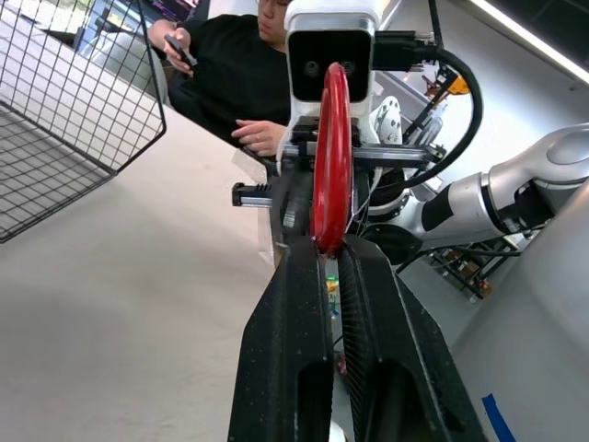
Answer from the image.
the spot at (296, 128) depth from viewpoint: 19.9 cm
camera-nearest of the spot at (316, 251) and the spot at (518, 397): The spot at (316, 251)
true distance the spot at (548, 411) to the spot at (316, 251): 18.2 cm
the spot at (470, 189)/the spot at (548, 411) farther from lens: The spot at (470, 189)
